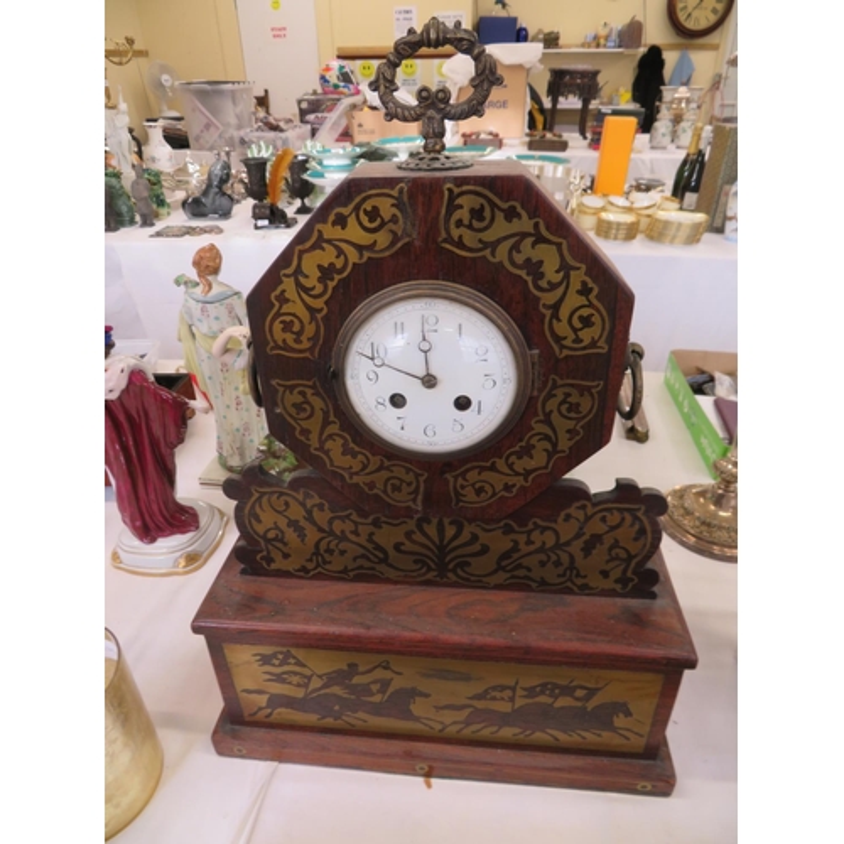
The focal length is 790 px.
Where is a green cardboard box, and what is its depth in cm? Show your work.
Position in the image: (689, 400)
Endpoints: (692, 351), (713, 476)
Size in the image = sqrt((713 - 692)^2 + (476 - 351)^2) = 127 px
Real size ≈ 14.1 cm
Distance = focal length * real size / size in the image = 790 * 14.1 / 127 = 87.7 cm
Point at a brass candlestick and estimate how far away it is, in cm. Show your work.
Position in the image: (708, 513)
Endpoints: (696, 552), (735, 444)
Size in the image = sqrt((735 - 696)^2 + (552 - 444)^2) = 115 px
Real size ≈ 10.3 cm
Distance = focal length * real size / size in the image = 790 * 10.3 / 115 = 70.8 cm
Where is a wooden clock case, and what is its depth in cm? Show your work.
Position in the image: (446, 542)
Endpoints: (421, 173), (466, 775)
Size in the image = sqrt((466 - 421)^2 + (775 - 173)^2) = 604 px
Real size ≈ 40.8 cm
Distance = focal length * real size / size in the image = 790 * 40.8 / 604 = 53.4 cm
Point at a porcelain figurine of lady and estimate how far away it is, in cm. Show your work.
Position in the image: (225, 367)
Endpoints: (198, 250), (242, 470)
Size in the image = sqrt((242 - 198)^2 + (470 - 250)^2) = 224 px
Real size ≈ 20.5 cm
Distance = focal length * real size / size in the image = 790 * 20.5 / 224 = 72.3 cm
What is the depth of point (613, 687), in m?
0.532
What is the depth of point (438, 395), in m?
0.498
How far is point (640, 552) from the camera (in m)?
0.533
